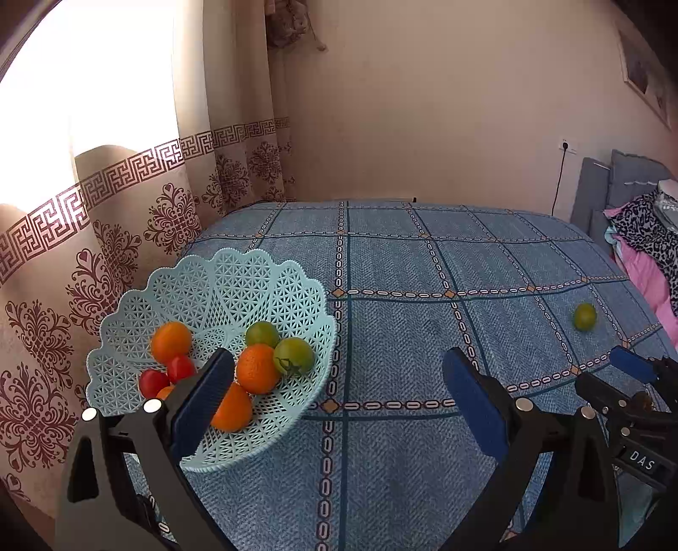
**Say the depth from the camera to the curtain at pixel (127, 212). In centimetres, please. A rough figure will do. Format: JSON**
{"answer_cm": 33}

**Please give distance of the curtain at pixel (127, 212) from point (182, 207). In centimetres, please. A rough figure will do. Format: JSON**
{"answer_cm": 10}

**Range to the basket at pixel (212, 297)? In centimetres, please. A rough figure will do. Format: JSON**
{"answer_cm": 26}

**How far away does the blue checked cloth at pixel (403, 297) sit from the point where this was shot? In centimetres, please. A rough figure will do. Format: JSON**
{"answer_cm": 28}

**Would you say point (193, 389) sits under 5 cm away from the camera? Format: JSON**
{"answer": false}

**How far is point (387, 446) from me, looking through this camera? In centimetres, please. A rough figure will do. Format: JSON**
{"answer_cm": 15}

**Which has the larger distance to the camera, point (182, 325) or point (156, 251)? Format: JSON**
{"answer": "point (156, 251)"}

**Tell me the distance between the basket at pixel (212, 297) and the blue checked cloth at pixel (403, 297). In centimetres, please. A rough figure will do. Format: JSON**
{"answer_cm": 21}

